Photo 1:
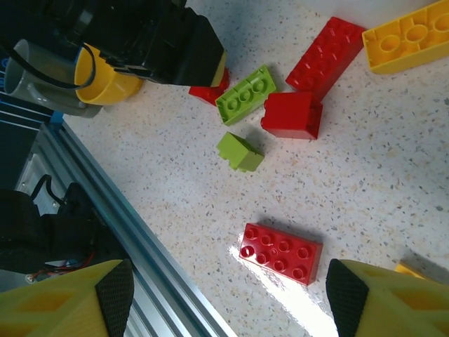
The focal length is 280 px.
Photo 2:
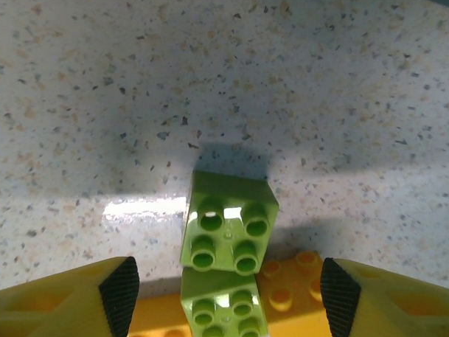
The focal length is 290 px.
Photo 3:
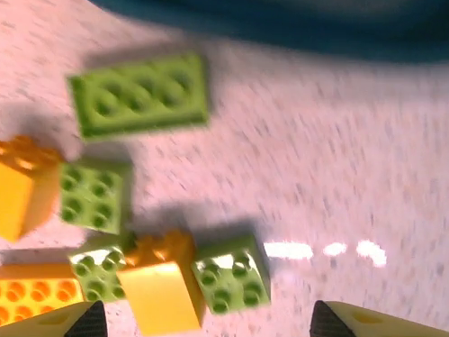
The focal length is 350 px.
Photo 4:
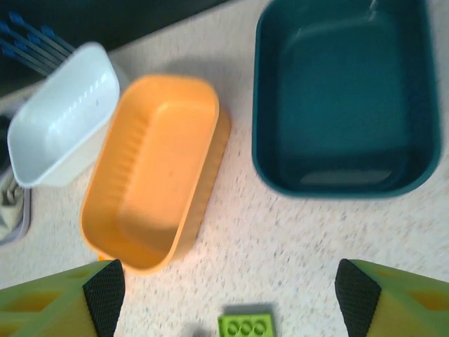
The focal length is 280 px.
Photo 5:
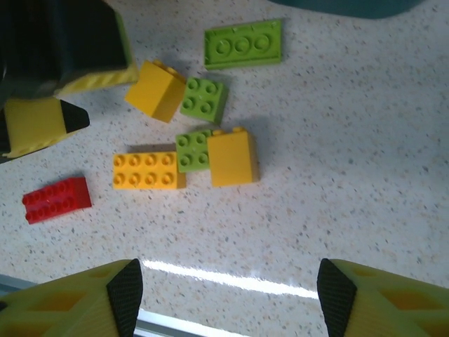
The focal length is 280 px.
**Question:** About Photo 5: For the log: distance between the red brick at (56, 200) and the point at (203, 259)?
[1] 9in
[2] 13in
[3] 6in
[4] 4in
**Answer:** [3]

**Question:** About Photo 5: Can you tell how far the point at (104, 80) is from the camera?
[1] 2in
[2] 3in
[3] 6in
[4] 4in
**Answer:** [3]

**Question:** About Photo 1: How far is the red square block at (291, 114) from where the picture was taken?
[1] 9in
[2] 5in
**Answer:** [1]

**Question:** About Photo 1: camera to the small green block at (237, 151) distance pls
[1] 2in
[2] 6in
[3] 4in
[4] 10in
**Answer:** [4]

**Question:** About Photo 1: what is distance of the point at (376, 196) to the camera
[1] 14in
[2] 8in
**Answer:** [2]

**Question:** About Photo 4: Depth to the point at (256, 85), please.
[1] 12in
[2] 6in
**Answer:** [1]

